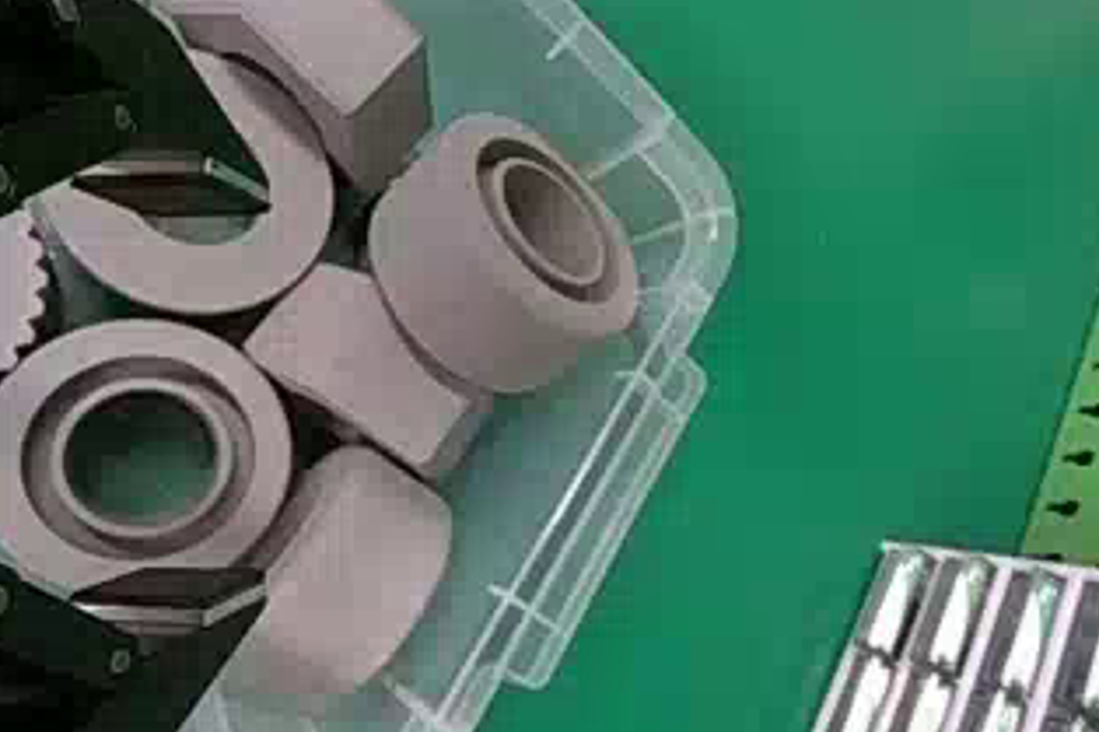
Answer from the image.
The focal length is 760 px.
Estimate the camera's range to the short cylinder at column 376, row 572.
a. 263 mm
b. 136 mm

a

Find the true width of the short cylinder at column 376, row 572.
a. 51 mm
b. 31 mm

a

